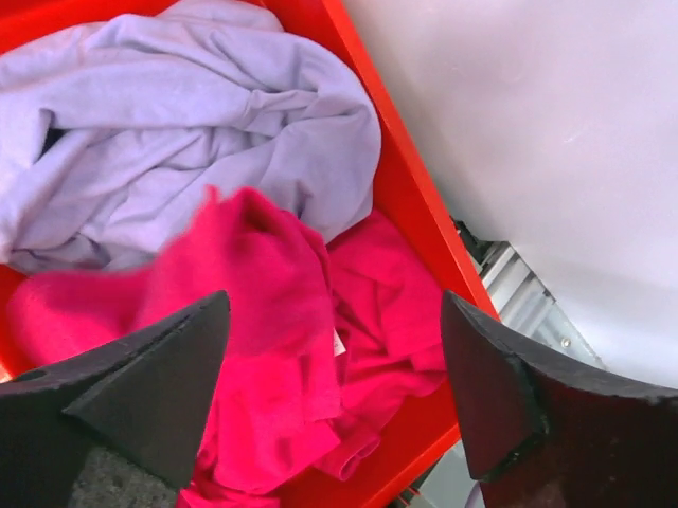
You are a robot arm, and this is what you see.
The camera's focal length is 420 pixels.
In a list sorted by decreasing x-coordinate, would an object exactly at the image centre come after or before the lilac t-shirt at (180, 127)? before
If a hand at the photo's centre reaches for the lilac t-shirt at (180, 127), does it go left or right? left
